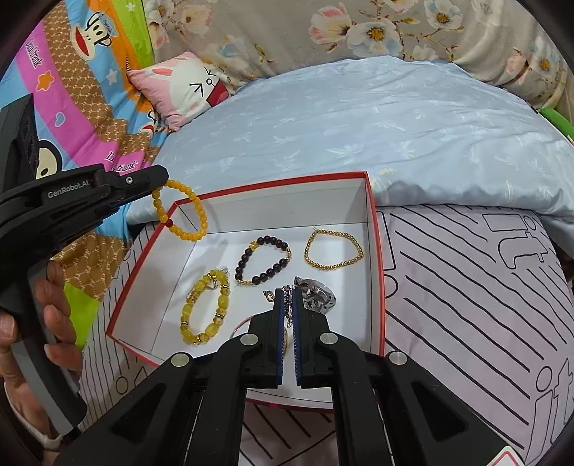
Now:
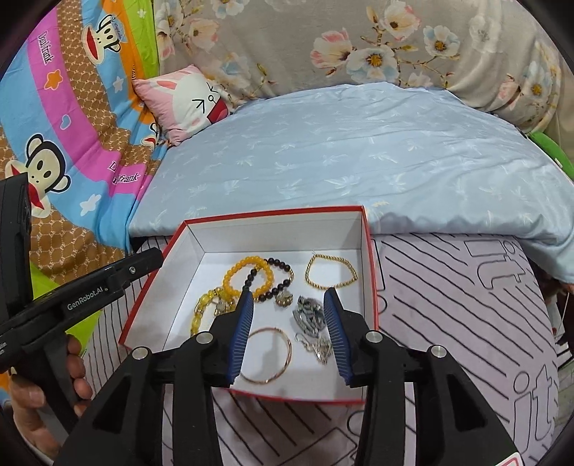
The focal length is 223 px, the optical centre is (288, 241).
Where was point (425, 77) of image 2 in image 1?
[430, 50]
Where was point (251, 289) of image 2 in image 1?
[245, 270]
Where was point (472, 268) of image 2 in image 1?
[493, 244]
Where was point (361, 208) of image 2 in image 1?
[364, 174]
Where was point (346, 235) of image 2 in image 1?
[349, 206]
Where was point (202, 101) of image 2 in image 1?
[200, 85]
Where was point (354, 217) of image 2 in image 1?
[357, 185]
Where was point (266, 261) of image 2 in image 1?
[262, 239]
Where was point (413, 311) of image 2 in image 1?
[428, 294]
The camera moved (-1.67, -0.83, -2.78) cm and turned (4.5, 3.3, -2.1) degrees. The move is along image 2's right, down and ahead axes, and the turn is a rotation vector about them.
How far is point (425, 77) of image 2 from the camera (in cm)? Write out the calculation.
In image 1: (430, 50)
Lens distortion: too large to triangulate
Estimated depth ~ 61.4 cm
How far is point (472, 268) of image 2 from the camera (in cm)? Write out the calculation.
In image 1: (493, 244)
Lens distortion: too large to triangulate
Estimated depth ~ 19.8 cm
